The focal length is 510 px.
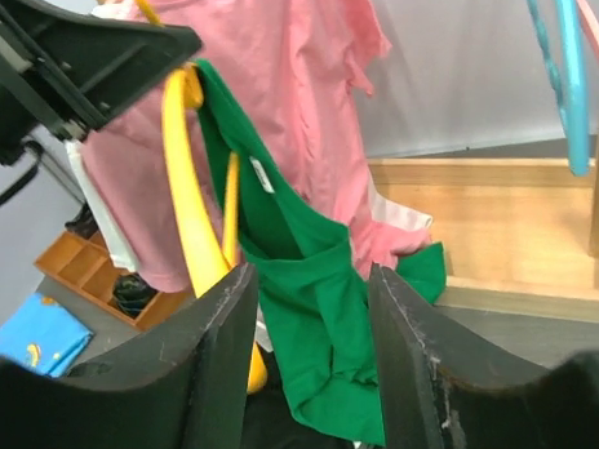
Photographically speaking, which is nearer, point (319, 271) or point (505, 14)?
point (319, 271)

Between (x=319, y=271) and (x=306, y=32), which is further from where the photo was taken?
(x=306, y=32)

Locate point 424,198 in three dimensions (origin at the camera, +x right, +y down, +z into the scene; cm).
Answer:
(20.5, -4.3, 82.4)

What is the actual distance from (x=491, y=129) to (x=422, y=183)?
0.528 ft

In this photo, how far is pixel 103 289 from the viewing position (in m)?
0.931

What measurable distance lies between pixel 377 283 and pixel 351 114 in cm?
61.9

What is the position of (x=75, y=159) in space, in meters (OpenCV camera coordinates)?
(-0.198, -0.058, 0.455)

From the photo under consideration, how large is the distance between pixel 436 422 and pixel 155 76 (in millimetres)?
297

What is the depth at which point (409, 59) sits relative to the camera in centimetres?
79.3

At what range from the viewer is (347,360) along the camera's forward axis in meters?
0.560

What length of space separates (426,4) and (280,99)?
0.285 metres

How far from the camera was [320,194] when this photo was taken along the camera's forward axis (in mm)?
686

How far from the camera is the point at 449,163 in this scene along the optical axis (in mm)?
794

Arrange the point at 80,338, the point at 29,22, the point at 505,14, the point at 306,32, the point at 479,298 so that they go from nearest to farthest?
the point at 29,22 → the point at 306,32 → the point at 479,298 → the point at 505,14 → the point at 80,338

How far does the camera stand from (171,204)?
50.6 centimetres

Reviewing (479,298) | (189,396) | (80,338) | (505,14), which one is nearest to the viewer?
(189,396)

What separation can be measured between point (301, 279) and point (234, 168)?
13.8 cm

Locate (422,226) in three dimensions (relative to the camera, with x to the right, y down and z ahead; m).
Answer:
(0.191, 0.003, 0.778)

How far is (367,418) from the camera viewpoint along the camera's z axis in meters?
0.538

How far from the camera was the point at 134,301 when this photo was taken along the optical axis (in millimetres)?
829

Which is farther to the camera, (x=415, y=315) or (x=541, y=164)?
(x=541, y=164)

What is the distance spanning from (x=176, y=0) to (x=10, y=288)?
0.806 m

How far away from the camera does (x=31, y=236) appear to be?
3.610ft
